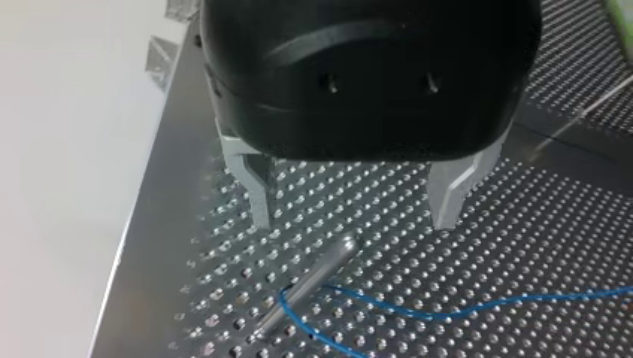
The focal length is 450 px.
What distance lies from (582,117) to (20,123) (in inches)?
28.70

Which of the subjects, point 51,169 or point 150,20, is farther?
point 150,20

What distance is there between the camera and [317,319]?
1.198 ft

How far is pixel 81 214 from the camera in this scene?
337 millimetres

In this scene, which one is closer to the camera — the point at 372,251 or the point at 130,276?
the point at 130,276

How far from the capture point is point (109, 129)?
1.250ft

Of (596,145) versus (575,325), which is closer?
(575,325)

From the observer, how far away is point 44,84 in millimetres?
379

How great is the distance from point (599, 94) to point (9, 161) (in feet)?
2.706

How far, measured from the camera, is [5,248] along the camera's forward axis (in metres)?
0.305

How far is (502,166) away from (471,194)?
0.081 m

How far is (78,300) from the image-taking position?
0.307 metres

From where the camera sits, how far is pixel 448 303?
424 millimetres

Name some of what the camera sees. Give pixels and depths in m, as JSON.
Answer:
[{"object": "post", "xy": [314, 288], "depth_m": 0.267}]

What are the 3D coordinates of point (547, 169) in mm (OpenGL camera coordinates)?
(295, 31, -596)

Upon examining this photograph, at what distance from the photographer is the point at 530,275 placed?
0.486 meters

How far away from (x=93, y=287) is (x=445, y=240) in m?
0.320

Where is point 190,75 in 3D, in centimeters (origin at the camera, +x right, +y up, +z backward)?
(-12.6, 11.4, -43.8)
